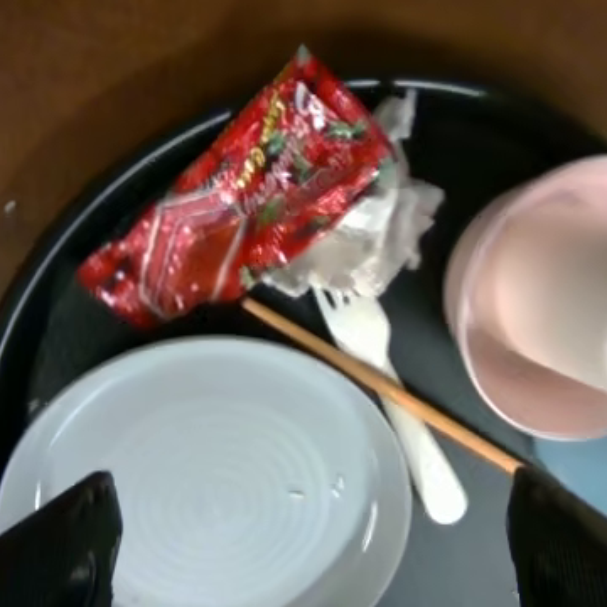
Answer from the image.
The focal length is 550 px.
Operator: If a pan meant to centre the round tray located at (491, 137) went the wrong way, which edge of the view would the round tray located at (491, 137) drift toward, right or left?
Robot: Right.
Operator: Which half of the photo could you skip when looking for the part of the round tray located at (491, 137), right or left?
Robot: Left.
